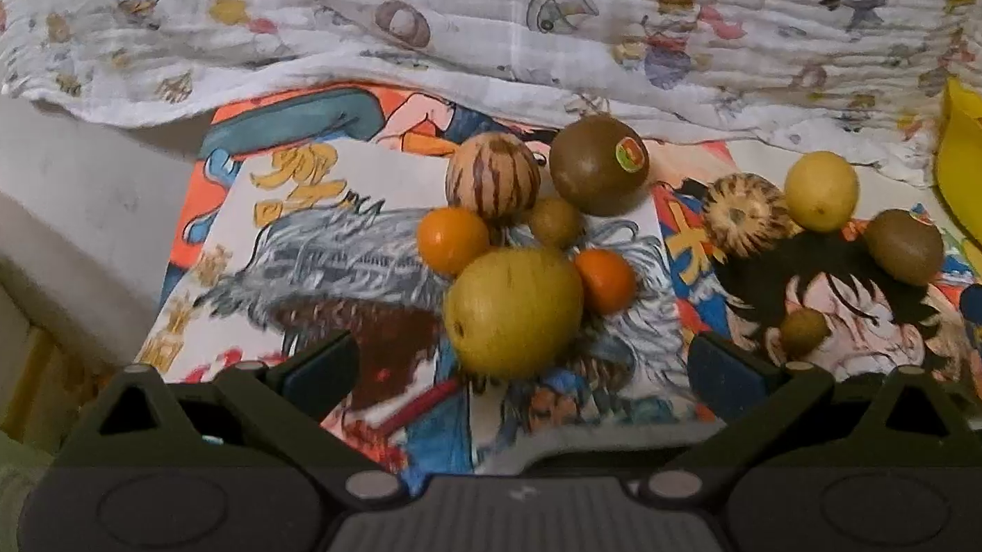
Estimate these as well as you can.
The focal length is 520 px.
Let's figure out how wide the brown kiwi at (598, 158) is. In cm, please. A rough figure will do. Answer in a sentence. The real-world width of the brown kiwi at (598, 158) is close to 6 cm.
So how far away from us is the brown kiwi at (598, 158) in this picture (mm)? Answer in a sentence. The brown kiwi at (598, 158) is at a depth of 278 mm.
